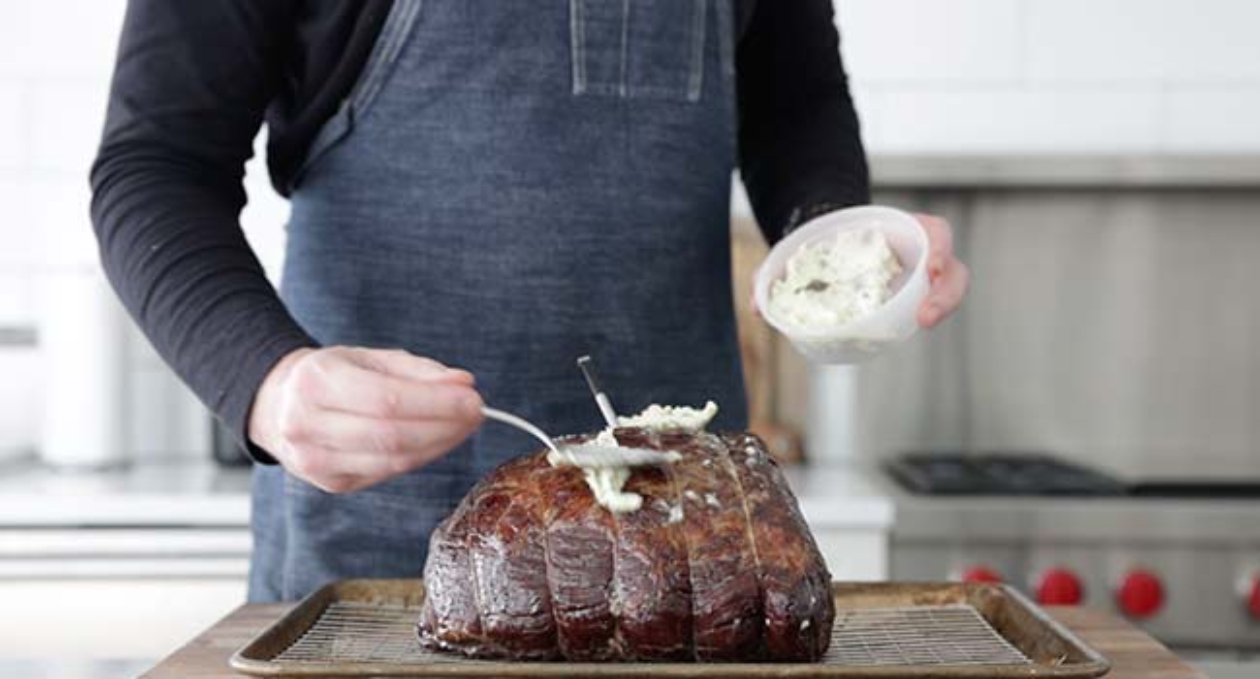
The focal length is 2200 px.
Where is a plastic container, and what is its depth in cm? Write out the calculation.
Position in the image: (882, 317)
Edge pixels: (787, 336), (925, 233)
Size in pixels = √((925 - 787)² + (336 - 233)²) = 172 px
Real size ≈ 10.4 cm
Depth = focal length × real size / size in pixels = 2200 × 10.4 / 172 = 133.0 cm
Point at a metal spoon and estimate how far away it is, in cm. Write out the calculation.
Position in the image: (586, 449)
Edge pixels: (481, 412), (675, 460)
Size in pixels = √((675 - 481)² + (460 - 412)²) = 200 px
Real size ≈ 10.6 cm
Depth = focal length × real size / size in pixels = 2200 × 10.6 / 200 = 116.6 cm
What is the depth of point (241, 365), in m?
1.170
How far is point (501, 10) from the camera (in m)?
1.408
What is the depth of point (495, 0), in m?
1.407
